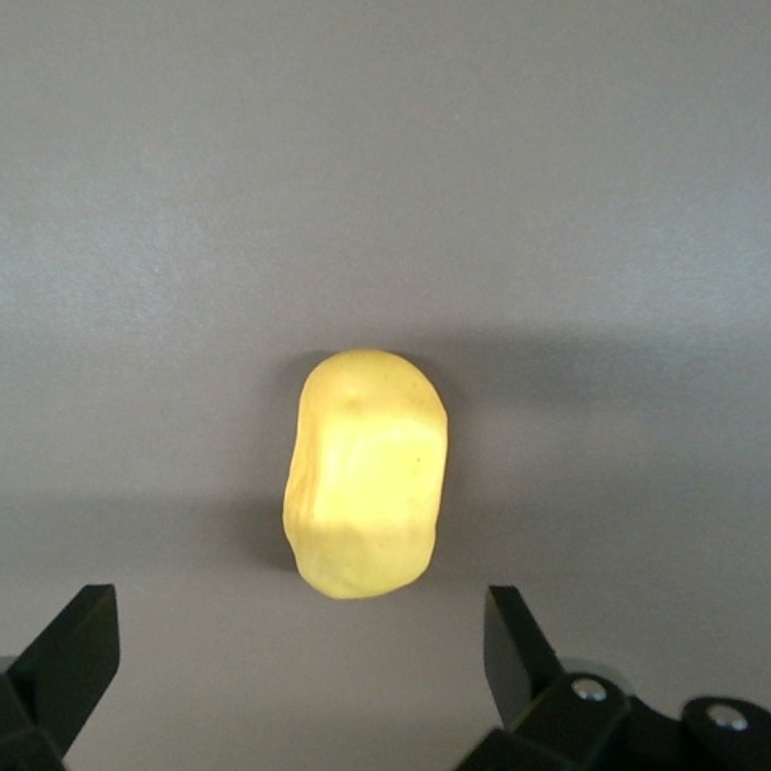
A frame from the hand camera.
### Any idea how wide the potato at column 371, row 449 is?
Something like 53 mm.

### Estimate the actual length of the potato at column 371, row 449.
88 mm, roughly.

